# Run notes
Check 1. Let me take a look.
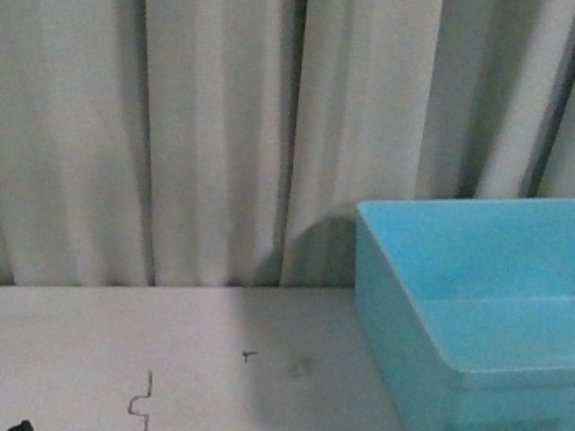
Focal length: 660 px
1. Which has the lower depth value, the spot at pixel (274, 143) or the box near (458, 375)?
box near (458, 375)
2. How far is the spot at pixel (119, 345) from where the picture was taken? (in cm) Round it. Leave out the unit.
54
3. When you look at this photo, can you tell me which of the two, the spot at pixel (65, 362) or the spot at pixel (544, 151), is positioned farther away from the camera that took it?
spot at pixel (544, 151)
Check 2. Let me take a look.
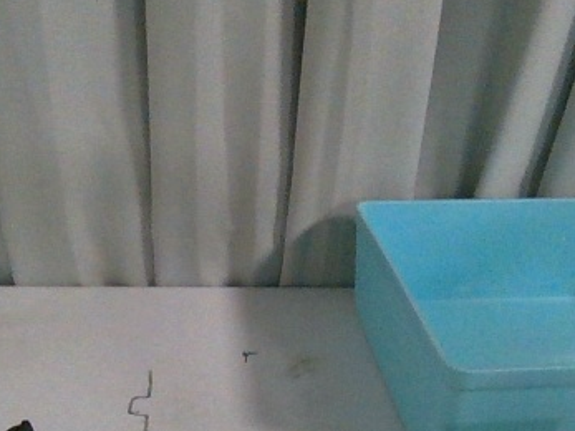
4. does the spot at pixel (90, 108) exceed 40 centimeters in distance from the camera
Yes
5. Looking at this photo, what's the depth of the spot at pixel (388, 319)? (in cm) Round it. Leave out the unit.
50
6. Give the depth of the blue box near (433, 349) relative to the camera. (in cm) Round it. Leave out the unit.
40
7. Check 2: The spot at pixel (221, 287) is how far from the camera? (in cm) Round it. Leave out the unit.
63
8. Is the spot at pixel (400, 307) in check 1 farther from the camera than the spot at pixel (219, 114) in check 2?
No
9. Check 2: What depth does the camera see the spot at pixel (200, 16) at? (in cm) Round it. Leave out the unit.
50
